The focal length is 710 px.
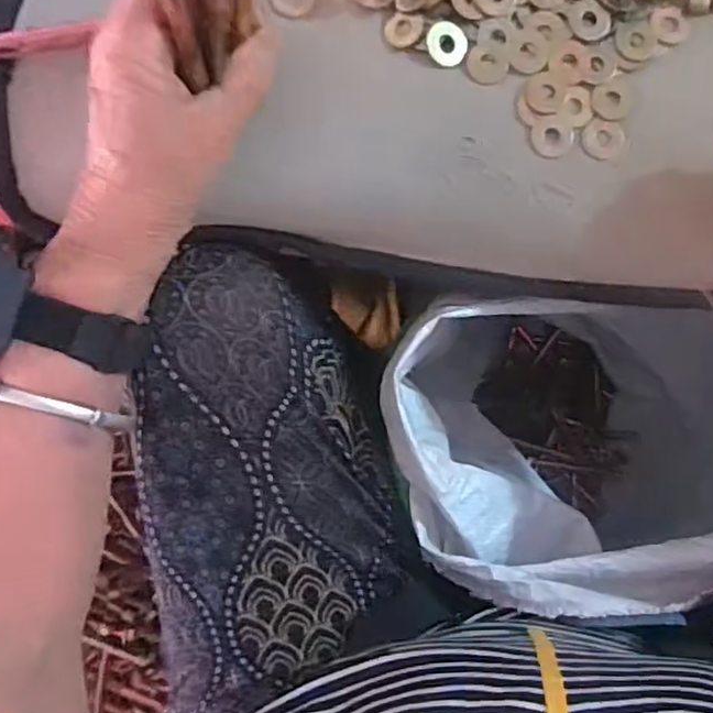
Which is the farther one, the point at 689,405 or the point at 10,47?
the point at 689,405

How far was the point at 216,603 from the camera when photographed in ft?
1.32

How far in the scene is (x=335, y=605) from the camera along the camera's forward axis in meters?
0.41

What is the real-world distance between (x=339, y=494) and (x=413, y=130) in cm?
20.5

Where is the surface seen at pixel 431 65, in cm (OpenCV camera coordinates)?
(4.4, -14.8, 37.9)

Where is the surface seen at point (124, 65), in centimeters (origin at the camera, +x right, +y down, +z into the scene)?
(-8.7, -11.6, 32.9)

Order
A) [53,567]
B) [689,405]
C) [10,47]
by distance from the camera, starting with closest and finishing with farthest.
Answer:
[53,567] < [10,47] < [689,405]

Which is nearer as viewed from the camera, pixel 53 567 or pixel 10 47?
pixel 53 567

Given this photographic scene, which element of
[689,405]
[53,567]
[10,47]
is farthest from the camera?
[689,405]

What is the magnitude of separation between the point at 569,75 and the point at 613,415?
1.579ft

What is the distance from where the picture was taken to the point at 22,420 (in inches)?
13.51

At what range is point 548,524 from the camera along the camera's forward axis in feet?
1.50

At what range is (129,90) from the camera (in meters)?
0.33

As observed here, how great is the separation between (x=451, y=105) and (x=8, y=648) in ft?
1.06

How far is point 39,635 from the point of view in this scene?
1.101ft

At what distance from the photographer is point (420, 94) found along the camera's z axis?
1.230 ft

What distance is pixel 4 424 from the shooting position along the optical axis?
34.1 cm

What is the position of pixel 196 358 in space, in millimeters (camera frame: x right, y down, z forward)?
(-74, 3, 388)

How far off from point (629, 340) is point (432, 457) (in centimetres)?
34.8

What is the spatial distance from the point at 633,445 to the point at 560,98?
1.592 feet

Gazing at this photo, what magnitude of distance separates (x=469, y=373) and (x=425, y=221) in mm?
342

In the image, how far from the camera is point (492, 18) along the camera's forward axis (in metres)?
0.38
